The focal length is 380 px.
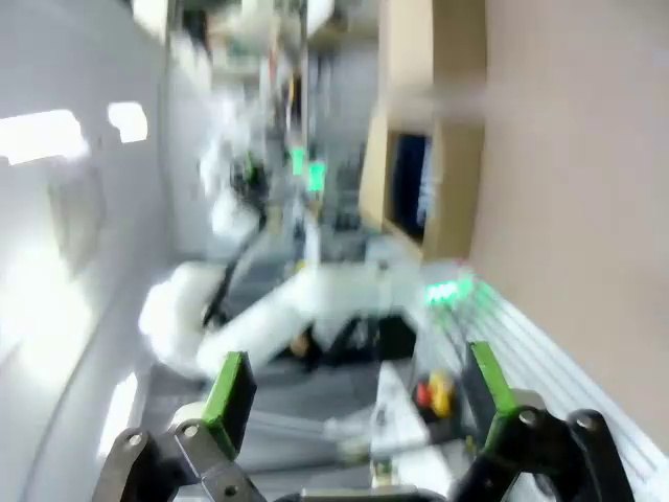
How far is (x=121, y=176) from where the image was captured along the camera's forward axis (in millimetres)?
3347

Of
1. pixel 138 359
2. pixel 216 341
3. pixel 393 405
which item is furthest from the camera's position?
pixel 138 359

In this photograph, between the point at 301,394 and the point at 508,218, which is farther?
the point at 301,394

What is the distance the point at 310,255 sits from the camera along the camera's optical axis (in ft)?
9.243

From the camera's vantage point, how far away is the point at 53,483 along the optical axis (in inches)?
66.70

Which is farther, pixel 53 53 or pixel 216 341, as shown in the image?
pixel 53 53

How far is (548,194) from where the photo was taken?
1.309 feet

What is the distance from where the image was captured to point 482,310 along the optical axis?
0.802 metres

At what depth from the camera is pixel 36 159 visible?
74.63 inches

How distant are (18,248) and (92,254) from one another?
1025mm

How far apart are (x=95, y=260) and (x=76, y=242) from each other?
1.156 ft

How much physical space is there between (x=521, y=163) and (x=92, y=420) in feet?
10.842

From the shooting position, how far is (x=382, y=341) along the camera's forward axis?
2409 mm

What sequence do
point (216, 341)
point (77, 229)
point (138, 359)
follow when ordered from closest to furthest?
point (216, 341) → point (77, 229) → point (138, 359)

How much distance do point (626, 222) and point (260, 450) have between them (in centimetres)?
352.8

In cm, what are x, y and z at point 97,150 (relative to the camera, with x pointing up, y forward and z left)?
(94.7, 279.6, 208.1)

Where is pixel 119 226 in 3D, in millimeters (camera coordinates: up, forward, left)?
(309, 3306, 2103)

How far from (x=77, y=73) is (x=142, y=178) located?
1726 mm

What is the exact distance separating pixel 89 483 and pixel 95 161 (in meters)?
2.659

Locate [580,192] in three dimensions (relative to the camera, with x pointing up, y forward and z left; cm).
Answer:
(7.0, 34.8, -26.5)

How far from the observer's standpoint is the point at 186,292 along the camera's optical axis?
2.963 ft

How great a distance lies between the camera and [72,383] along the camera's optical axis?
225.7cm

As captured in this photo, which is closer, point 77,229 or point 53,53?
point 53,53
